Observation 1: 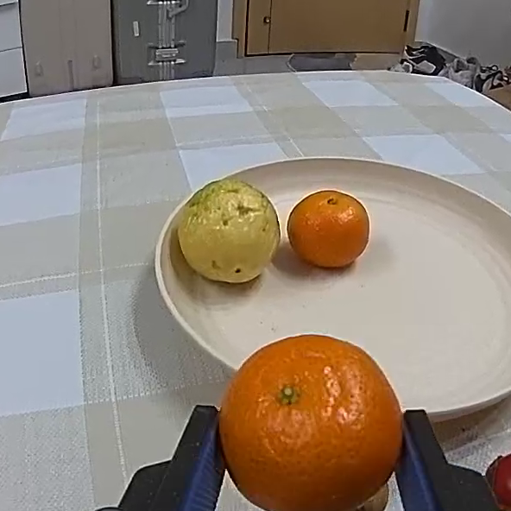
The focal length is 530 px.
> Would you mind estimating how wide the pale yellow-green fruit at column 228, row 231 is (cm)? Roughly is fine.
around 6 centimeters
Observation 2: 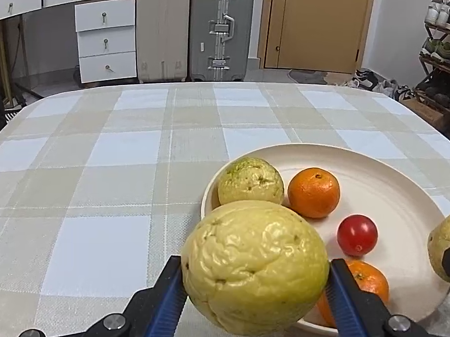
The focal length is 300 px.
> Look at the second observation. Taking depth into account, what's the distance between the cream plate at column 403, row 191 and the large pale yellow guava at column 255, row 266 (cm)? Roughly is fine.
around 25 centimeters
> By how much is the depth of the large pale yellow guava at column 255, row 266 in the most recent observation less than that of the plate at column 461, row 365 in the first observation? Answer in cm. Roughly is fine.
17 centimeters
